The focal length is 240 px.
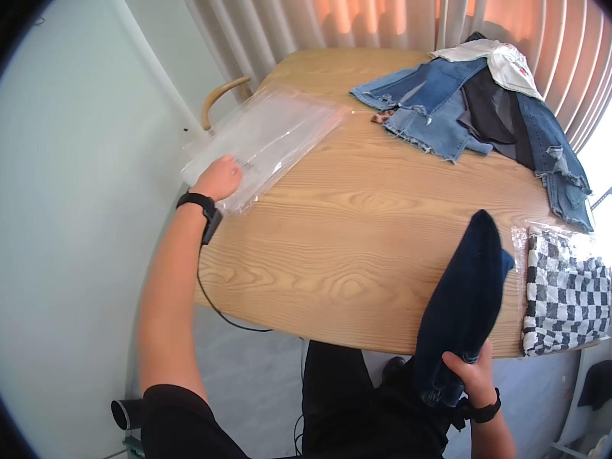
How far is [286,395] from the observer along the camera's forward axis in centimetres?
100.1

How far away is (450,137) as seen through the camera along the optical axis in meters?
0.465

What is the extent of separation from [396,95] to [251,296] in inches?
25.92

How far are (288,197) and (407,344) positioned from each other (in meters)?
0.367

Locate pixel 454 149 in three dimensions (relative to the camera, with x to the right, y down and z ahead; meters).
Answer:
(0.349, -0.197, 0.457)

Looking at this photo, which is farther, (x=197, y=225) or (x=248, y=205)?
(x=248, y=205)

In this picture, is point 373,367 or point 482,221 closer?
point 482,221

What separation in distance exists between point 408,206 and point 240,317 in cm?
39.4

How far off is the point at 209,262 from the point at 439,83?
2.702 feet

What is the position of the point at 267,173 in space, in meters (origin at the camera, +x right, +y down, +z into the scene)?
(-0.089, -0.126, 0.522)

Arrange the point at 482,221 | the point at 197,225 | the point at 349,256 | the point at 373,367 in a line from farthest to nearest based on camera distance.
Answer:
the point at 373,367 > the point at 349,256 > the point at 197,225 > the point at 482,221

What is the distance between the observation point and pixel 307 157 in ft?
1.762

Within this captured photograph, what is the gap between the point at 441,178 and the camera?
44.0 centimetres

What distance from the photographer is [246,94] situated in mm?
1113

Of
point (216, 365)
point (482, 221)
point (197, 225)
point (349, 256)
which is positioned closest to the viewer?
point (482, 221)

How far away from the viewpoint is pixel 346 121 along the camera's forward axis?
1.903 feet

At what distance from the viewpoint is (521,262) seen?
31.7 centimetres

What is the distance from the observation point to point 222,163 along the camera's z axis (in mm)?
443

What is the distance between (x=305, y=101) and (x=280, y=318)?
0.626 m

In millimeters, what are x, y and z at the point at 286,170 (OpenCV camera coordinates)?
(-45, -135, 526)

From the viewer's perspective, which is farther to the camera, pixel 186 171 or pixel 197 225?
pixel 186 171

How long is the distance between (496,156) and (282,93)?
0.692m

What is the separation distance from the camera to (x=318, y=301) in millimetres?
396
